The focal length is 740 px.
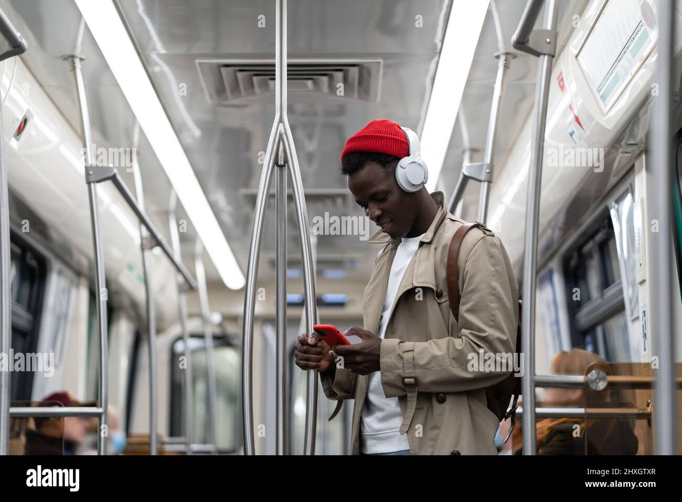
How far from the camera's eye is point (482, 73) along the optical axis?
3.17 m

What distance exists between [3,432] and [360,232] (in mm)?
4235

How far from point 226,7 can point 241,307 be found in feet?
20.8

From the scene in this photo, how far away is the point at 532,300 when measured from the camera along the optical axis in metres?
1.68

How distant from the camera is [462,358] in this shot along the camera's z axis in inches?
60.2

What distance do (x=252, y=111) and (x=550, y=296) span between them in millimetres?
2605

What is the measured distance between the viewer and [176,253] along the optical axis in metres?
5.45

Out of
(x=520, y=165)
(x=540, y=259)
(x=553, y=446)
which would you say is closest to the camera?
(x=553, y=446)

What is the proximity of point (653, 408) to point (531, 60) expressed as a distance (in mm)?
1660

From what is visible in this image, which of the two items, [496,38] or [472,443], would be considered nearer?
[472,443]

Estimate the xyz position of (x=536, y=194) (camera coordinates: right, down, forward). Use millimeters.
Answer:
(474, -136, 1781)

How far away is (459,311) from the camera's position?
5.26ft

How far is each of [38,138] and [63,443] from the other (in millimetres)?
1697

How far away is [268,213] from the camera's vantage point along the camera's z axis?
5.40m

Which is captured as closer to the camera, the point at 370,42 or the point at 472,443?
the point at 472,443

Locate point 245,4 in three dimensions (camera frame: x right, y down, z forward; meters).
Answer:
(-0.34, -0.88, 2.62)

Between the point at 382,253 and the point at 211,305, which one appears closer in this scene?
the point at 382,253

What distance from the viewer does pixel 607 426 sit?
2143 mm

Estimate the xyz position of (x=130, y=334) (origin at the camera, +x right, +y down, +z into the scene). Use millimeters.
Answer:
(-2343, 927, 8219)

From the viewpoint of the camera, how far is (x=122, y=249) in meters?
6.00

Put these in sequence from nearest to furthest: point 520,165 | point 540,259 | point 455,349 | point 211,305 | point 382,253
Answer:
point 455,349 → point 382,253 → point 520,165 → point 540,259 → point 211,305

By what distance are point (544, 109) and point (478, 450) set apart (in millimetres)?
823

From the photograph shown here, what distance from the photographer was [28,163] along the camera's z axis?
154 inches
